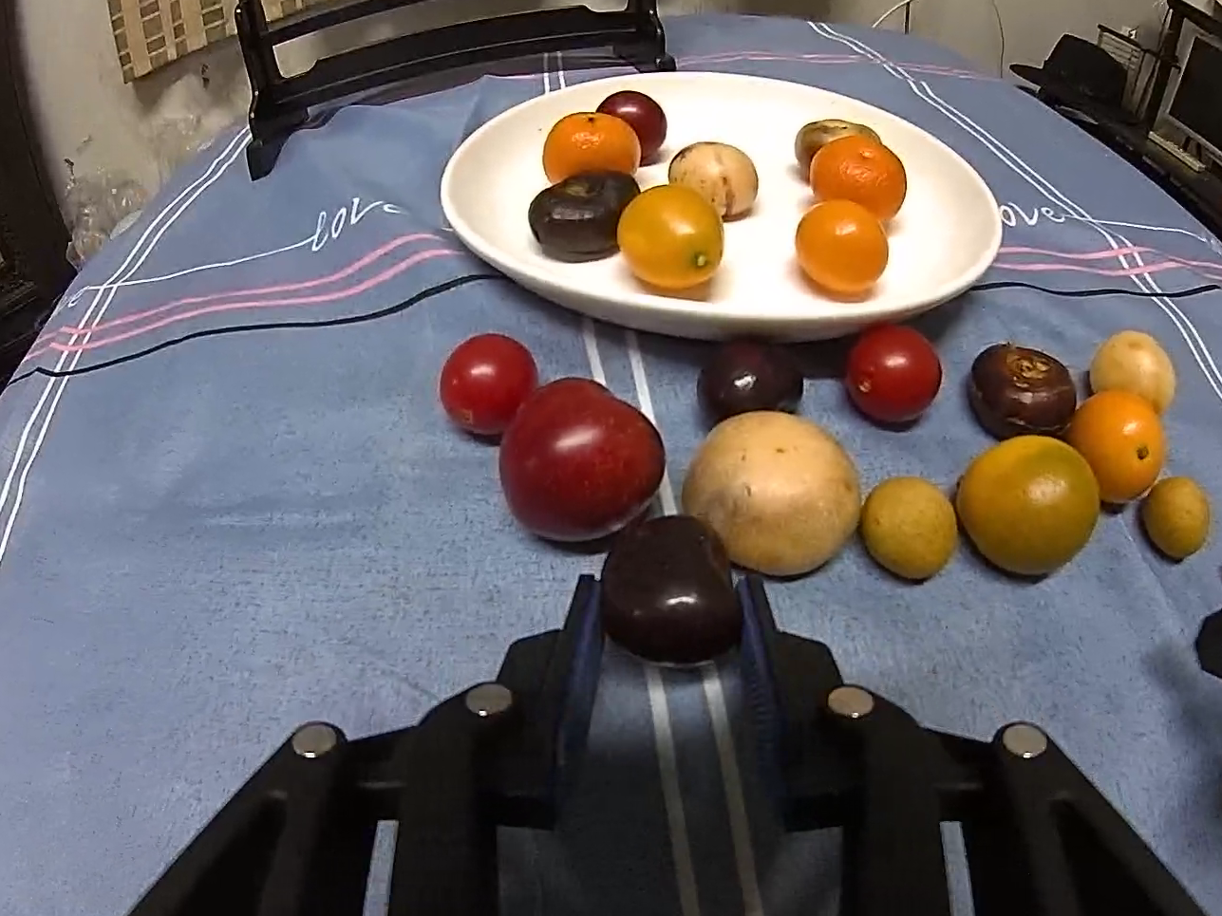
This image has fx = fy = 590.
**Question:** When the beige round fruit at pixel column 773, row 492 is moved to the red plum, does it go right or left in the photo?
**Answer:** left

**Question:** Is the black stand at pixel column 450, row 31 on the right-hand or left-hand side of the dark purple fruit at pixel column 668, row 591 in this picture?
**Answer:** left

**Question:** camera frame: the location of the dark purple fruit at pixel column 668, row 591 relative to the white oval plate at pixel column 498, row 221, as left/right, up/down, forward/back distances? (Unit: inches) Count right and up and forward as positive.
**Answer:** [2.9, -4.9, -5.0]

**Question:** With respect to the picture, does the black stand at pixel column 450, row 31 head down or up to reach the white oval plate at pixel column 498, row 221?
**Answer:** down

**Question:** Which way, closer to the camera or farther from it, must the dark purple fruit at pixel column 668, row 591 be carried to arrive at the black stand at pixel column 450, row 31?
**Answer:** farther

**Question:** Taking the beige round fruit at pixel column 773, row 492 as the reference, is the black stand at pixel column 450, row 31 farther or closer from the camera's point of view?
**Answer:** farther

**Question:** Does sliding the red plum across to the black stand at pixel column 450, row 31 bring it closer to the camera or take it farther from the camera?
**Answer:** farther

